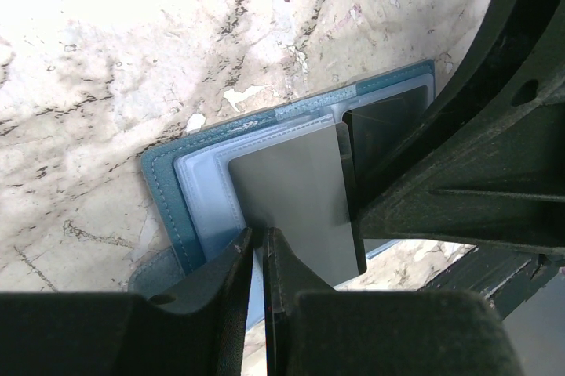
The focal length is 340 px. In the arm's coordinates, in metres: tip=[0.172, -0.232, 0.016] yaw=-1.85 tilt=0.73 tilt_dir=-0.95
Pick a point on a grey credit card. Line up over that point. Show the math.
Grey credit card: pixel (286, 176)
Spot straight below the gripper: (248, 226)
Offset right in the picture ~ 0.014 m
Offset up in the picture ~ 0.025 m
Picture right, in the arm's axes = (cos(yaw), sin(yaw)) = (cos(-1.85), sin(-1.85)) = (-0.276, -0.961)
Picture up, in the arm's axes = (-sin(yaw), cos(yaw)) = (0.961, -0.276)
Move = offset right * picture right + offset up * picture up = 0.014 * (-0.276, -0.961) + 0.025 * (0.961, -0.276) = (0.020, -0.020) m
Goal = tip + move = (0.172, -0.232) + (0.020, -0.020) = (0.192, -0.252) m
Length of the move = sqrt(0.020**2 + (-0.020)**2) = 0.028 m
Lined up already (within 0.02 m)? 0.028 >= 0.02, so no
